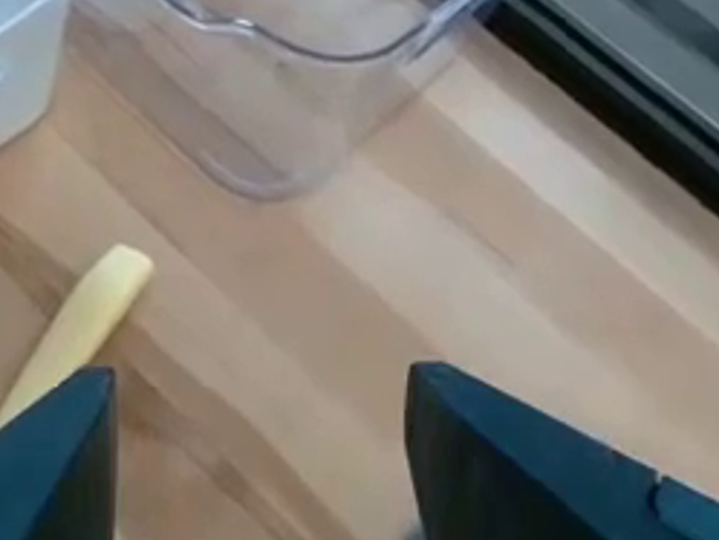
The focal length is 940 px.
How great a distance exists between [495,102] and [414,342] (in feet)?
0.402

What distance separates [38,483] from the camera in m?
0.072

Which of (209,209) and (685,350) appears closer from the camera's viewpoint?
(209,209)

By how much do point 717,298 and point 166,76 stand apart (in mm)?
241

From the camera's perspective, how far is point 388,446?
0.343 m

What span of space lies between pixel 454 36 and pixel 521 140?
0.190ft

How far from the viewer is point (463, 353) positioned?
0.368 m

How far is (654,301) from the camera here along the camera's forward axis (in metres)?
0.401

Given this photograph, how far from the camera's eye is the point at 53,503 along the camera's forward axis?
70mm

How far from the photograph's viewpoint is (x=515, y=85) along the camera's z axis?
1.417 feet

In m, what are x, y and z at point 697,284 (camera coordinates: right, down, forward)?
(0.134, 0.006, 0.410)

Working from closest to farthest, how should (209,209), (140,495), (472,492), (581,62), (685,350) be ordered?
(472,492), (140,495), (209,209), (685,350), (581,62)

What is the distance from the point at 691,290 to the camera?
1.338ft

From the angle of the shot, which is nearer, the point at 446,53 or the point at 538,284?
the point at 538,284

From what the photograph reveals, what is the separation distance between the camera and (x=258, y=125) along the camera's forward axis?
386 millimetres

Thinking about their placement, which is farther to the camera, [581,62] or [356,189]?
[581,62]

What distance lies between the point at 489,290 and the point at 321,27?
0.448 feet

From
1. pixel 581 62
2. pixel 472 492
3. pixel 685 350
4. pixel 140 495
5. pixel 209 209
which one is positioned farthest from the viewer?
pixel 581 62

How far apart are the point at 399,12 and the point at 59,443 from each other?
37.7 centimetres

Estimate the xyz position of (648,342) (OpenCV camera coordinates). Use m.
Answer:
(0.110, 0.028, 0.392)

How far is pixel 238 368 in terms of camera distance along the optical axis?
339mm

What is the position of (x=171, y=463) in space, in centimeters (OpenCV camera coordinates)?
(-6.4, 6.6, 31.8)

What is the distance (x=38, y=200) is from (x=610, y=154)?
243 mm
